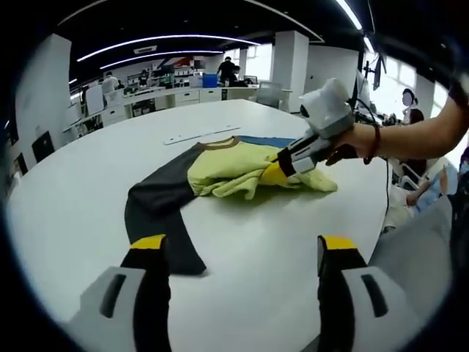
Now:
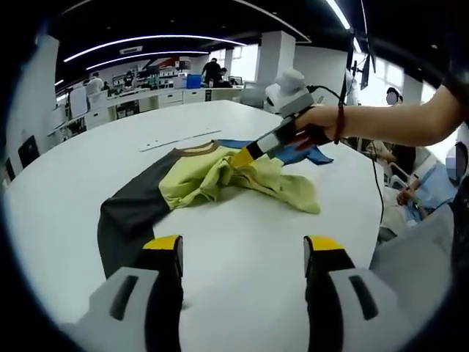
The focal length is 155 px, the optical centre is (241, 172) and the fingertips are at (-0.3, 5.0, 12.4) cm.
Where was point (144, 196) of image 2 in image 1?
[171, 182]
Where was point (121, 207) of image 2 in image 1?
[148, 191]
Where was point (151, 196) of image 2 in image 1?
[177, 182]
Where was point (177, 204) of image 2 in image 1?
[201, 191]
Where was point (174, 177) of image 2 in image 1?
[199, 167]
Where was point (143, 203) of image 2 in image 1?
[169, 188]
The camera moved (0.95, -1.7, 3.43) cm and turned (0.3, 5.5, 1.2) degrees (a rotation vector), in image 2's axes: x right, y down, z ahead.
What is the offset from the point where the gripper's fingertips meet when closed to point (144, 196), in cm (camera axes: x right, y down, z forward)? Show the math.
Match in image 1: (171, 182)
Lens distortion: too large to triangulate
Depth: about 23.4 cm
Right of the camera: about -17.2 cm
Down from the camera: about 4.4 cm
Offset = (right, down, depth) - fingertips = (-17.2, 4.4, 23.4) - (-0.3, 5.0, 12.4) = (-16.9, -0.6, 11.0) cm
Would closing now pinch that exact spot? no
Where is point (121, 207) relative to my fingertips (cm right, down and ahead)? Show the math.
Match in image 1: (148, 191)
Lens distortion: too large to triangulate
Depth: about 19.9 cm
Right of the camera: about -20.4 cm
Down from the camera: about 5.9 cm
Offset = (right, down, depth) - fingertips = (-20.4, 5.9, 19.9) - (-0.3, 5.0, 12.4) = (-20.1, 0.9, 7.5) cm
Would closing now pinch that exact spot? no
